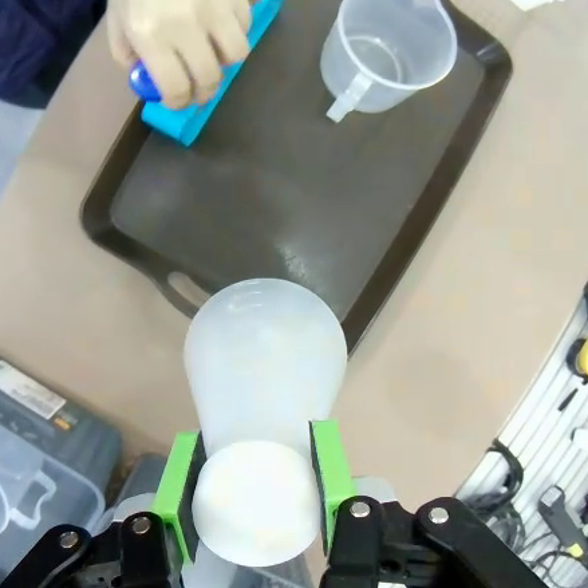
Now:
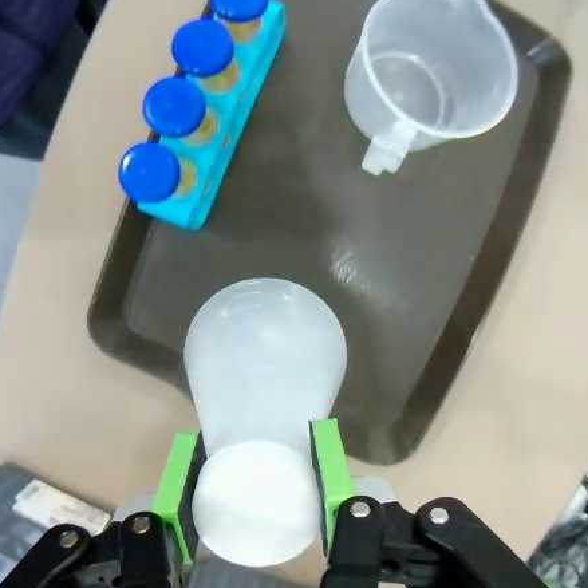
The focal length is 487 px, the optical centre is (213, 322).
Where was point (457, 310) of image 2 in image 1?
[392, 246]
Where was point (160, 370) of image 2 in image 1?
[137, 260]
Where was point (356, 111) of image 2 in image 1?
[328, 77]
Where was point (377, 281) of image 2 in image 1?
[327, 212]
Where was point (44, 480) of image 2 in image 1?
[10, 363]
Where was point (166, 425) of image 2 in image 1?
[131, 317]
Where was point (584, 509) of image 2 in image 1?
[504, 482]
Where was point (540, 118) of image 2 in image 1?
[479, 104]
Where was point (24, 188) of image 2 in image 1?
[7, 141]
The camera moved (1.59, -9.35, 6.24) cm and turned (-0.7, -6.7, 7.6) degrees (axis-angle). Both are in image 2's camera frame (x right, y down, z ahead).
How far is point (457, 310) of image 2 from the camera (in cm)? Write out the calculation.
In image 1: (392, 246)
Lens distortion: too large to triangulate
Estimated depth ≈ 35.7 cm
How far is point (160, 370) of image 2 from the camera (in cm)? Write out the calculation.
In image 1: (137, 260)
Lens distortion: small
With the camera's turn undone = (137, 260) rotated by (0.7, 6.7, -7.6) degrees = (187, 261)
Shift in y = 261 - 370 = -109 px
Pixels from centre = 261 - 322 = -61 px
Depth = (focal length × move down - pixels from centre × move ahead) / shift = (487 × (-9.35) - (-61) × 6.24) / (-109) = (-4553.45 - (-380.64)) / (-109) = -4172.81 / (-109) = 38.3 cm
